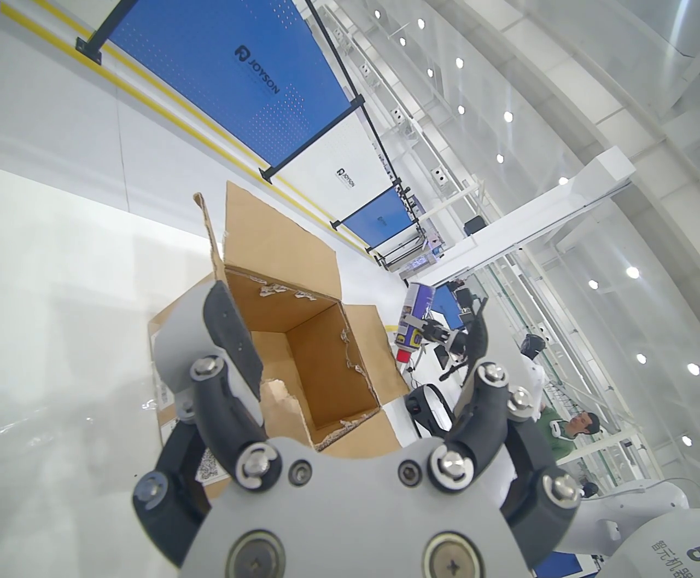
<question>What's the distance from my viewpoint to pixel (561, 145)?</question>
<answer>about 6.06 meters</answer>
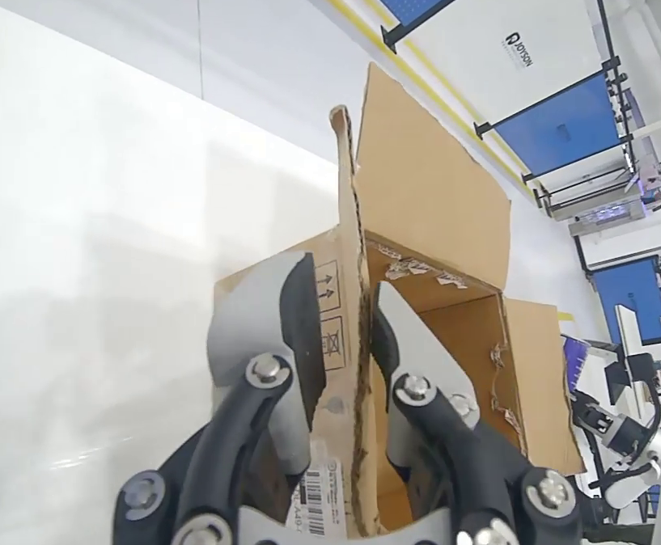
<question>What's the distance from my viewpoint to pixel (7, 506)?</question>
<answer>about 0.22 meters</answer>
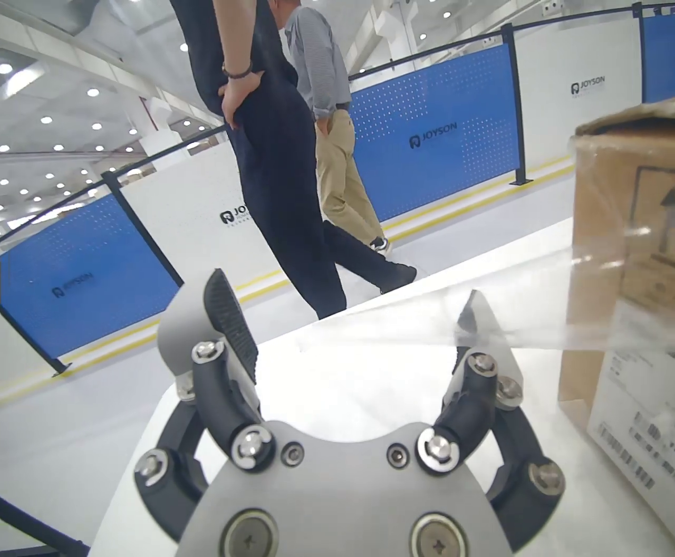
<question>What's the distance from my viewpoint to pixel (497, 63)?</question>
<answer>about 1.68 meters</answer>
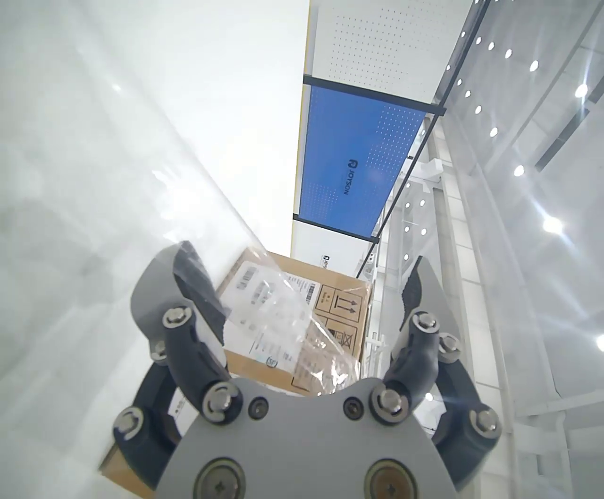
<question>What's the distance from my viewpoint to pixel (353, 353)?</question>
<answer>about 0.21 meters</answer>
